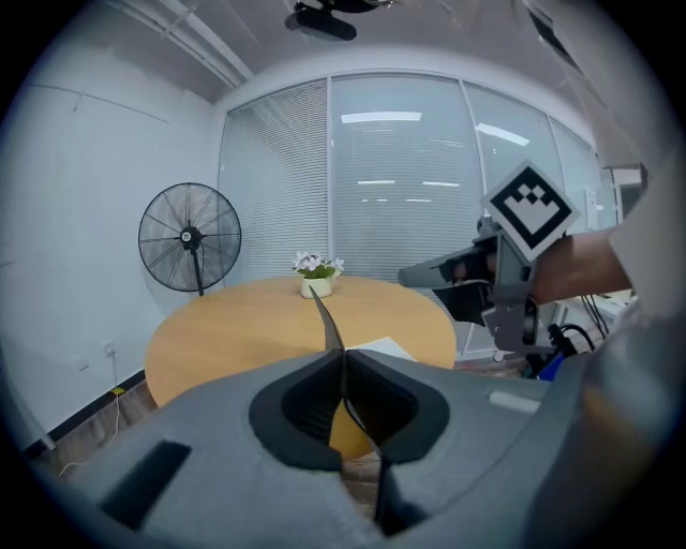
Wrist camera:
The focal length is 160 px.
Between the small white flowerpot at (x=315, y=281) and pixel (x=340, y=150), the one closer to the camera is the small white flowerpot at (x=315, y=281).
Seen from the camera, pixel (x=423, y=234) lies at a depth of 1001 mm.
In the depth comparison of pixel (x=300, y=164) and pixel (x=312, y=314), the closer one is pixel (x=312, y=314).
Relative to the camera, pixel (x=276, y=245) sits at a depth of 1175 mm.
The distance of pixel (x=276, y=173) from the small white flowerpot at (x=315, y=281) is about 997 mm.
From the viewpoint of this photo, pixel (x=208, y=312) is 453 mm away.
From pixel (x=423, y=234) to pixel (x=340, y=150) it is 817 mm.
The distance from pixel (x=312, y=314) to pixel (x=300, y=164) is 1087 mm.
